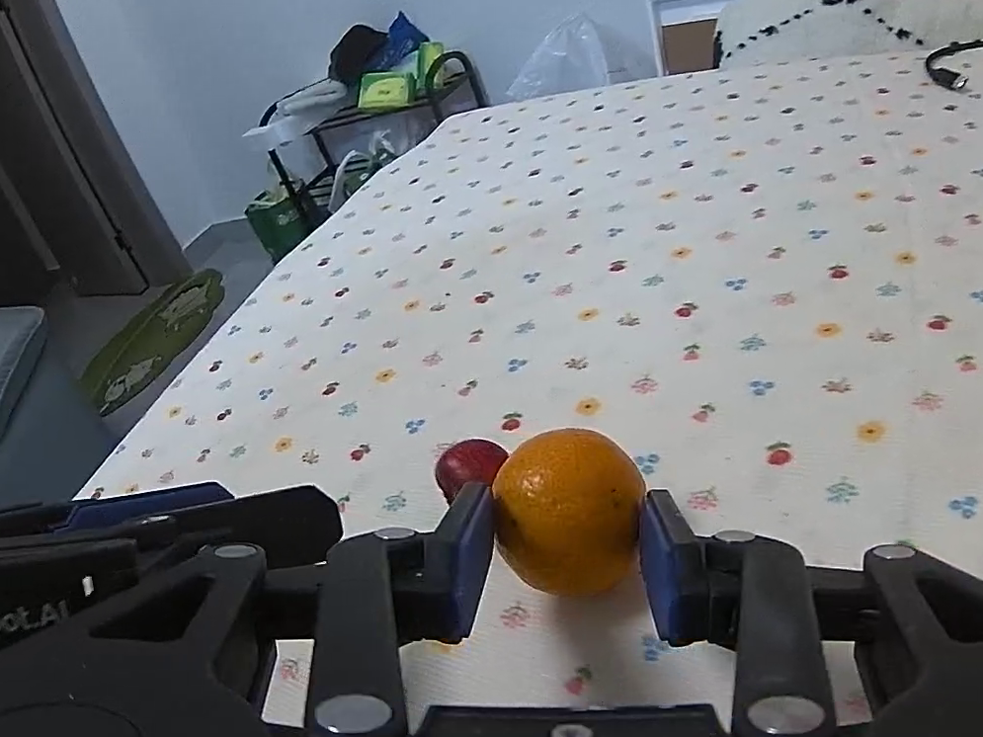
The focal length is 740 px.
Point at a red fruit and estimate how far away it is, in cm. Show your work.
Pixel: (470, 460)
Endpoints: (435, 481), (503, 449)
Span in pixels = √((503 - 435)² + (481 - 449)²) = 75 px
Physical span ≈ 2.0 cm
Distance = focal length · physical span / span in pixels = 740 · 2.0 / 75 = 19.7 cm
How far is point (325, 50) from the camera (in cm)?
196.8
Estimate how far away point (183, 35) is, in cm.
207.5
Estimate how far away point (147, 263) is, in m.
2.48
